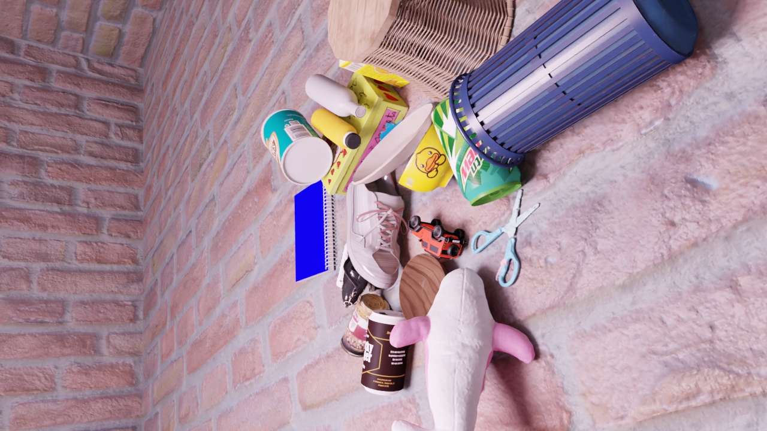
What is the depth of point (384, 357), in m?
0.878
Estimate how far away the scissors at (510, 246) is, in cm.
77.3
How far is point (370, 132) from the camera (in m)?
1.018
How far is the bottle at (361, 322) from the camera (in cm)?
98.7
